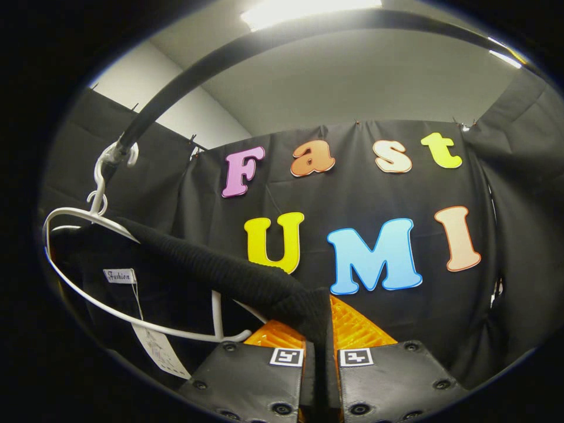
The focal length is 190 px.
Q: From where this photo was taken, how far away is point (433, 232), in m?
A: 0.515 metres
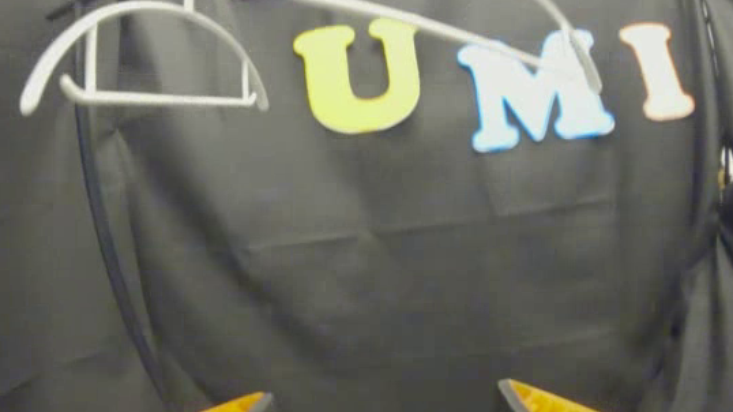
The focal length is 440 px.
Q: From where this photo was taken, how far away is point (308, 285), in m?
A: 0.688 metres
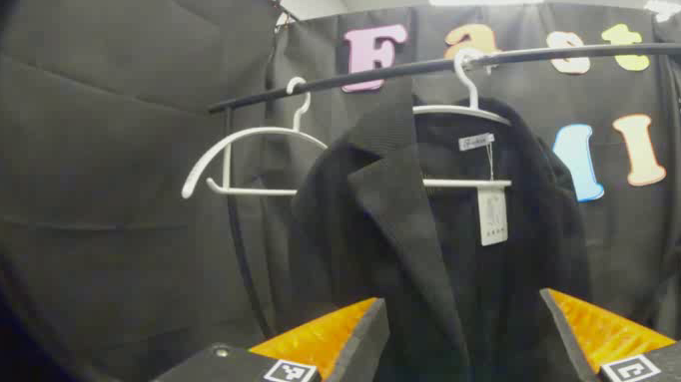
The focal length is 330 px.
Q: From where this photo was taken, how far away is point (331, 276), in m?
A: 0.303 metres
